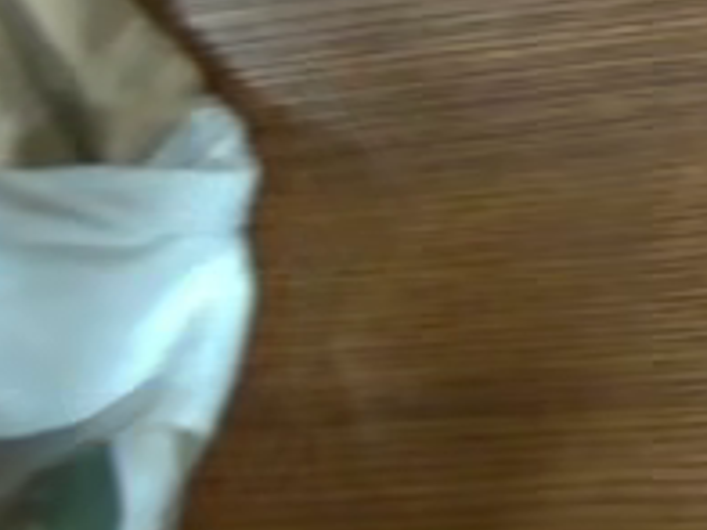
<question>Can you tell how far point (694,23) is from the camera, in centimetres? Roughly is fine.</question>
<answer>21</answer>
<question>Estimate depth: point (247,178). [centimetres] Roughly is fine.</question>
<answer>25</answer>
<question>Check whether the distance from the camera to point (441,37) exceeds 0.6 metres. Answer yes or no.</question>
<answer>no</answer>
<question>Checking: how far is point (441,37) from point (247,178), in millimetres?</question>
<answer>49</answer>
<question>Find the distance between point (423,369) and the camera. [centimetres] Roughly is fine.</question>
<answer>24</answer>
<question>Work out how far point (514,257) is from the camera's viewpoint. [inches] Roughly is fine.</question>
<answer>9</answer>
